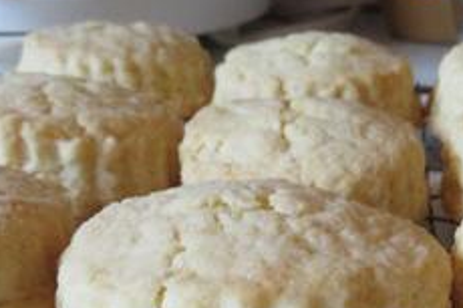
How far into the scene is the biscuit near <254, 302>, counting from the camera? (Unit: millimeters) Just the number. 226
